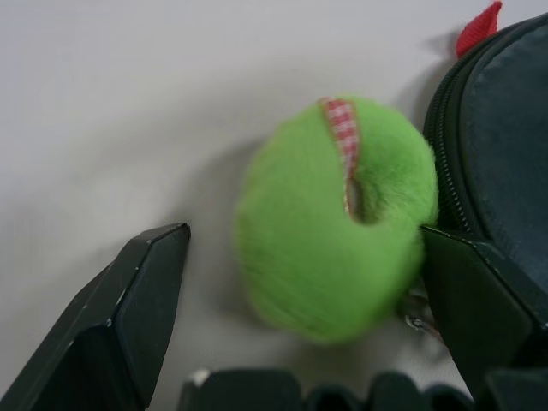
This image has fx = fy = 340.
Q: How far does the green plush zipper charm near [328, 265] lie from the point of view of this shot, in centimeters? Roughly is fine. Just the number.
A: 8
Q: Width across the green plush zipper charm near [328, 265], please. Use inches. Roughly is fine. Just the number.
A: 2
